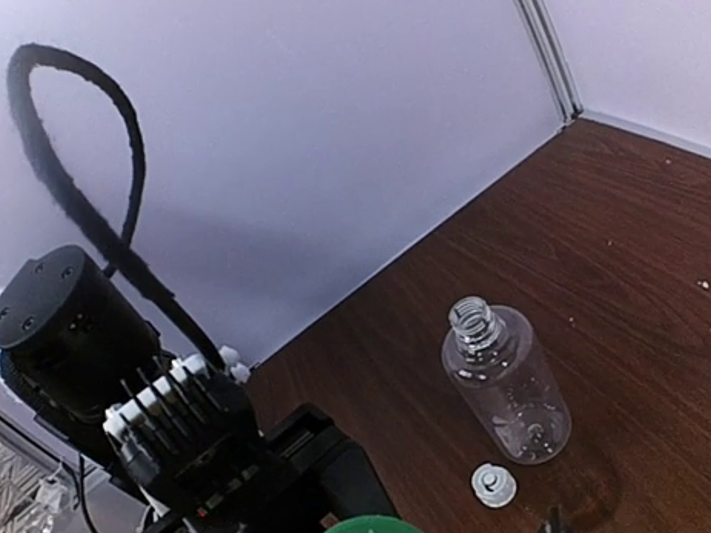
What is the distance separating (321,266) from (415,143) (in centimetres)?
21.7

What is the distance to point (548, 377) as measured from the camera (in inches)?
14.08

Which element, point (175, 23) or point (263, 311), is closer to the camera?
point (175, 23)

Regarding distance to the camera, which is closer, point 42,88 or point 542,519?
point 542,519

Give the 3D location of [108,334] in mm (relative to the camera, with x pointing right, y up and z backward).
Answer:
(-98, -26, -191)

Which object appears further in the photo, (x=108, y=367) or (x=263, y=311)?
(x=263, y=311)

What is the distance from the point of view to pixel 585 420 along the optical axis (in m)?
0.405

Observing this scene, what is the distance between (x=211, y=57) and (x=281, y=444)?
0.515 metres

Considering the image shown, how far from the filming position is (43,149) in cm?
53.4

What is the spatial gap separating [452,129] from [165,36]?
0.417 meters

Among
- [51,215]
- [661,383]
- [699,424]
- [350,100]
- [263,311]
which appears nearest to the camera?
[699,424]

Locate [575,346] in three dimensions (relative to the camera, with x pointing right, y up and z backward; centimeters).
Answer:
(20.9, -7.6, -46.5)

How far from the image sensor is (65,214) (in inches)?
22.46

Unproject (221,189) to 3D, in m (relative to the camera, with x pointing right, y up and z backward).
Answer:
(-0.168, 0.096, -0.638)

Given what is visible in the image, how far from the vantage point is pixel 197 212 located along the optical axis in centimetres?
63.7

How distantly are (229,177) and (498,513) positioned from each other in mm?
488

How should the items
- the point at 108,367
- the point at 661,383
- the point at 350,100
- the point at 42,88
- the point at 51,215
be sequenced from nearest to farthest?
the point at 108,367 < the point at 661,383 < the point at 42,88 < the point at 51,215 < the point at 350,100

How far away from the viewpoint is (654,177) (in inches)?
22.00

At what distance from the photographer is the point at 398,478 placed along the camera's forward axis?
46.4 cm

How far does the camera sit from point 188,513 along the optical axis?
0.536ft

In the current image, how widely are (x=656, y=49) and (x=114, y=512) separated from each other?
0.952m

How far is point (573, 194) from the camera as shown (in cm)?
62.0

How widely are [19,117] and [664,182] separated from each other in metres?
0.769
